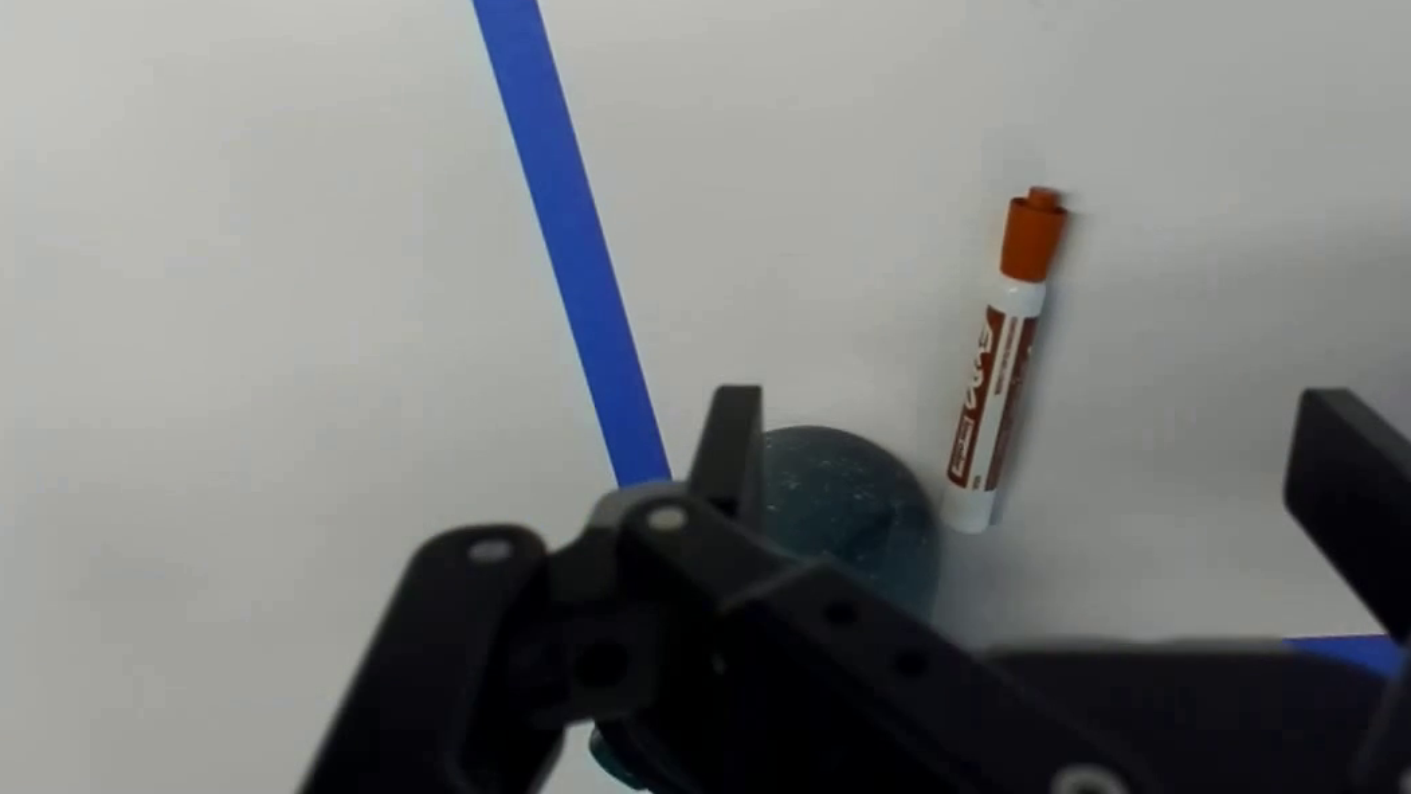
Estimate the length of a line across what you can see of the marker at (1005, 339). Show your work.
Actual size ≈ 12.4 cm
Edge pixels: (958, 531), (1043, 188)
Size in pixels = √((1043 − 958)² + (531 − 188)²) = 353 px
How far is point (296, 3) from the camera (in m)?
0.356
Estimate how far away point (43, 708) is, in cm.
51.8
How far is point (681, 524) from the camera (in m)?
0.114
